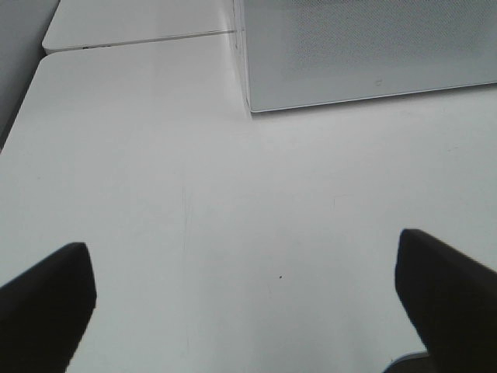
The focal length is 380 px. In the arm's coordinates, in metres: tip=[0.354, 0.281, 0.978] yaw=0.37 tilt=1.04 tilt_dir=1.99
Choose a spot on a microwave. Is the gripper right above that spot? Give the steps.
Microwave: at (307, 52)
Spot straight below the gripper: below the image
Gap right in the image ~ 0.065 m
Gap up in the image ~ 0.352 m
Image right, in the arm's axes = (cos(yaw), sin(yaw)) = (cos(0.37), sin(0.37)) = (0.932, 0.362)
Image up, in the arm's axes = (-sin(yaw), cos(yaw)) = (-0.362, 0.932)
Move = gap right * image right + gap up * image up = 0.065 * (0.932, 0.362) + 0.352 * (-0.362, 0.932) = (-0.067, 0.352) m
New position = tip + move = (0.354, 0.281) + (-0.067, 0.352) = (0.287, 0.633) m
Distance to move = sqrt((-0.067)**2 + 0.352**2) = 0.358 m
Lined up (within 0.02 m)? 0.358 >= 0.02, so no
